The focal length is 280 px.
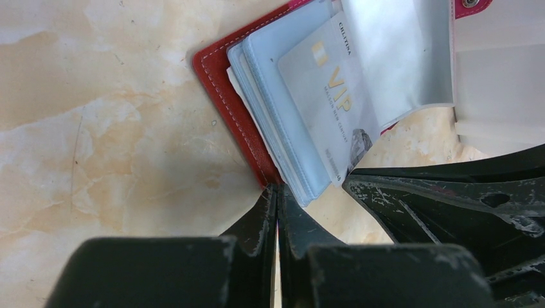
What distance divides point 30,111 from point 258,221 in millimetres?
84

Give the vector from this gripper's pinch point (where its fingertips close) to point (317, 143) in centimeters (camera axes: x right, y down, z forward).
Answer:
(2.2, -2.5, 0.1)

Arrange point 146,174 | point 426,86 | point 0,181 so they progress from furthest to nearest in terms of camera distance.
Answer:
point 426,86
point 146,174
point 0,181

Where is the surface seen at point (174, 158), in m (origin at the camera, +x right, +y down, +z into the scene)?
(-0.045, 0.002, 0.122)

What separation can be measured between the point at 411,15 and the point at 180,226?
6.68 inches

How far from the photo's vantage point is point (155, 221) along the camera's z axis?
0.399 ft

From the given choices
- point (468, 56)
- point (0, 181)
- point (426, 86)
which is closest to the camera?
point (0, 181)

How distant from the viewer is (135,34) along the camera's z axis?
0.342ft

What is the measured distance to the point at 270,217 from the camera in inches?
3.91

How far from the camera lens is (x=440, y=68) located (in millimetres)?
170

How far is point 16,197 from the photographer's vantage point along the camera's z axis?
0.09m

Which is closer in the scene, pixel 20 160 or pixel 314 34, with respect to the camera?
pixel 20 160

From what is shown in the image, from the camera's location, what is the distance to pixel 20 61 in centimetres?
8.7

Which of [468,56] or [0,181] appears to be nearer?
[0,181]

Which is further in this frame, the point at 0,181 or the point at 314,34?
the point at 314,34

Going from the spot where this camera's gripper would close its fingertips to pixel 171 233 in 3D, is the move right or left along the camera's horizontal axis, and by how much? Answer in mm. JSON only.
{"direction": "left", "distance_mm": 48}

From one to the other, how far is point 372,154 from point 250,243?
15.3cm

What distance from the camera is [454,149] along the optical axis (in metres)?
0.29

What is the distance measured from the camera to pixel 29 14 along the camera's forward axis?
0.09m

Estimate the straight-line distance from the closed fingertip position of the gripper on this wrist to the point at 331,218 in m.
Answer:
0.06

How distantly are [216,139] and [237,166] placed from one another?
0.02 metres

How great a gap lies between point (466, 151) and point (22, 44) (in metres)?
0.36

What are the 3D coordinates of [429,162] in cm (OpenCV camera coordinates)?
(14.4, 0.8, 26.0)

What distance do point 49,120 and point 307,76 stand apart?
0.11m

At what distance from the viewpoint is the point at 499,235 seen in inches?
4.82

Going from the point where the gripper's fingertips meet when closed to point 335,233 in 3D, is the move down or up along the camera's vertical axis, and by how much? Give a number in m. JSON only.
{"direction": "down", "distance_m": 0.037}

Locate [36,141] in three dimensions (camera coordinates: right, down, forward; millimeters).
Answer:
(-82, -4, 93)
